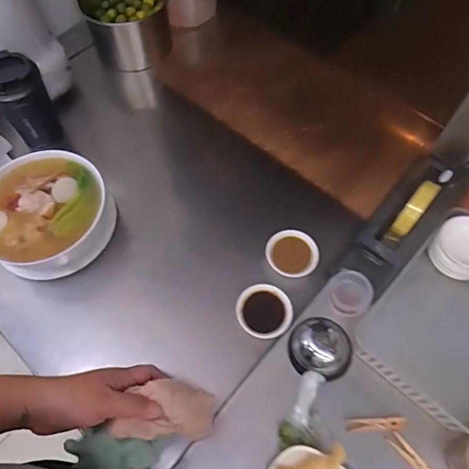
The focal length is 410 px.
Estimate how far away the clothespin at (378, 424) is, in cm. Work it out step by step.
Edges: (344, 425), (405, 422)
Physical size ≈ 7.3 cm
Apparent size = √((405 − 344)² + (425 − 422)²) = 61 px
Depth = focal length × physical size ÷ apparent size = 410 × 7.3 ÷ 61 = 49.1 cm
